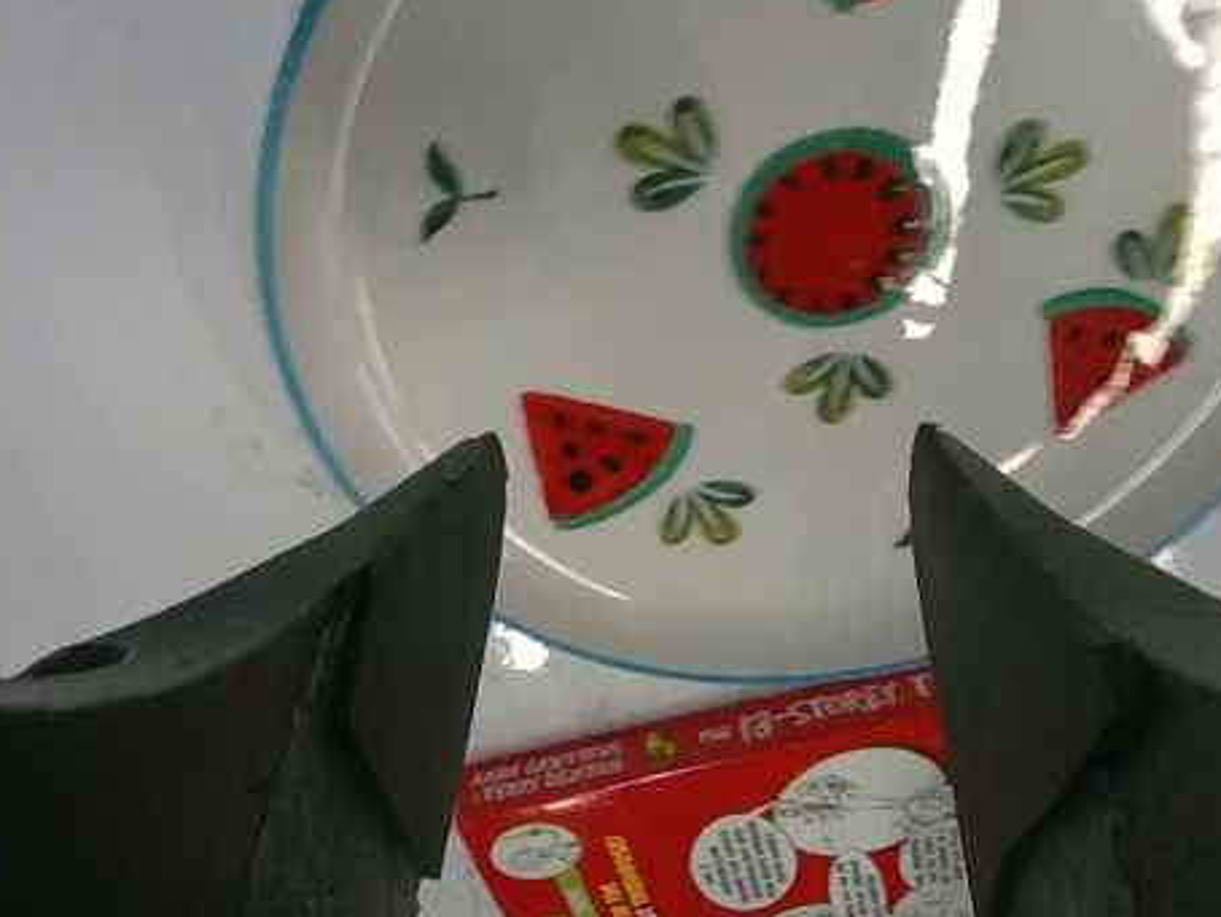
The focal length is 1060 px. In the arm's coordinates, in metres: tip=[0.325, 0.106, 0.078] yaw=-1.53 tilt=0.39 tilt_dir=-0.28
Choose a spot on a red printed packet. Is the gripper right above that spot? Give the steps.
Red printed packet: at (773, 829)
Going straight down, the gripper lands at: (664, 260)
Offset right in the picture: about 0.023 m
Offset up in the picture: about -0.167 m
Picture right, in the arm's axes = (cos(yaw), sin(yaw)) = (cos(-1.53), sin(-1.53)) = (0.041, -0.999)
Picture up, in the arm's axes = (-sin(yaw), cos(yaw)) = (0.999, 0.041)
Move = offset right * picture right + offset up * picture up = 0.023 * (0.041, -0.999) + (-0.167) * (0.999, 0.041) = (-0.166, -0.030) m
Target = tip + move = (0.325, 0.106) + (-0.166, -0.030) = (0.159, 0.076) m
Distance to move = sqrt((-0.166)^2 + (-0.030)^2) = 0.169 m
Lined up (within 0.02 m)? 0.169 >= 0.02, so no
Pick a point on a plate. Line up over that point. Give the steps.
Plate: at (821, 65)
Going straight down, the gripper lands at: (664, 260)
Offset right in the picture: about 0.030 m
Offset up in the picture: about 0.037 m
Picture right, in the arm's axes = (cos(yaw), sin(yaw)) = (cos(-1.53), sin(-1.53)) = (0.041, -0.999)
Picture up, in the arm's axes = (-sin(yaw), cos(yaw)) = (0.999, 0.041)
Move = offset right * picture right + offset up * picture up = 0.030 * (0.041, -0.999) + 0.037 * (0.999, 0.041) = (0.038, -0.028) m
Target = tip + move = (0.325, 0.106) + (0.038, -0.028) = (0.363, 0.078) m
Distance to move = sqrt(0.038^2 + (-0.028)^2) = 0.047 m
Lined up before the move (within 0.02 m)? 0.047 >= 0.02, so no
